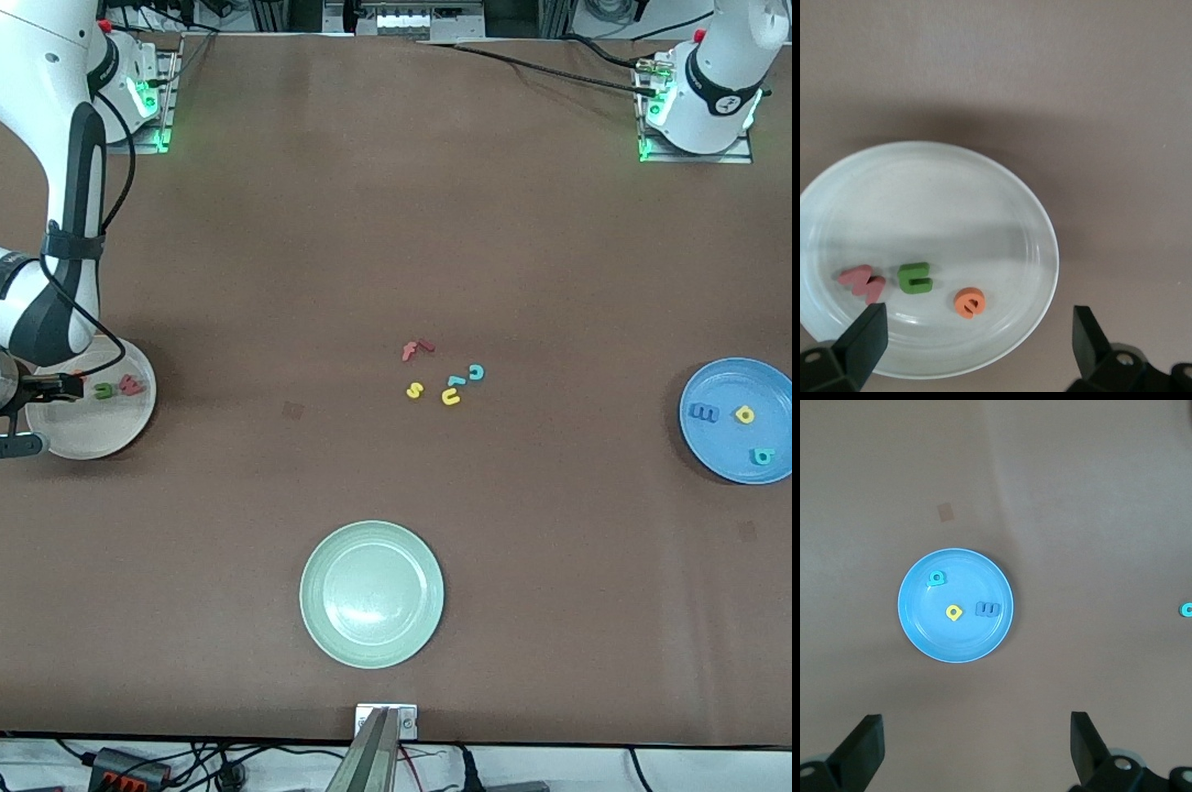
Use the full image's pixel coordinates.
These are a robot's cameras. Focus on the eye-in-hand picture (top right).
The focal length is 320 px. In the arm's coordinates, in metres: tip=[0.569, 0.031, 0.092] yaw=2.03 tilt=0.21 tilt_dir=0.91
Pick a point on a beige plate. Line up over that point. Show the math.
Beige plate: pixel (919, 187)
Where the gripper would land: (978, 237)
Gap right in the image: about -0.041 m
Gap up in the image: about 0.044 m
Image right, in the arm's axes = (cos(yaw), sin(yaw)) = (cos(2.03), sin(2.03)) = (-0.443, 0.896)
Image up, in the arm's axes = (-sin(yaw), cos(yaw)) = (-0.896, -0.443)
Move = gap right * image right + gap up * image up = -0.041 * (-0.443, 0.896) + 0.044 * (-0.896, -0.443) = (-0.021, -0.056) m
Goal = tip + move = (0.569, 0.031) + (-0.021, -0.056) = (0.548, -0.025) m
Distance to move = sqrt((-0.021)^2 + (-0.056)^2) = 0.060 m
Lined up already (within 0.02 m)? 0.060 >= 0.02, so no
